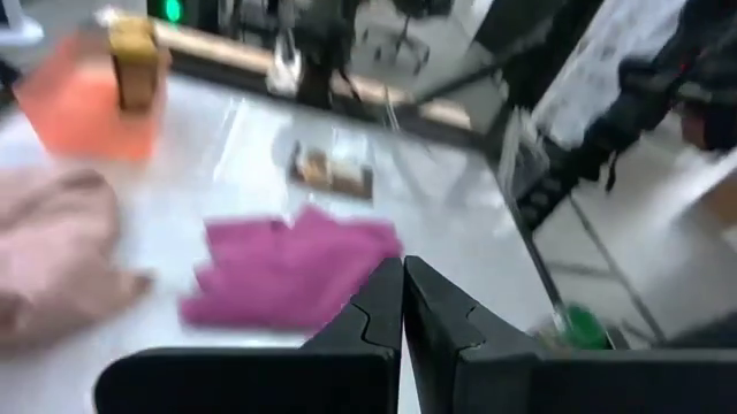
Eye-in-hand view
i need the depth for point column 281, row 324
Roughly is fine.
approximately 352 mm
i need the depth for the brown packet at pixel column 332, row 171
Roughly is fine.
approximately 547 mm
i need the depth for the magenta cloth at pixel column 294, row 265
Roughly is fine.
approximately 375 mm
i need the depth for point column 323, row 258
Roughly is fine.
approximately 387 mm
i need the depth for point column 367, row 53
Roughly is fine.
approximately 3276 mm
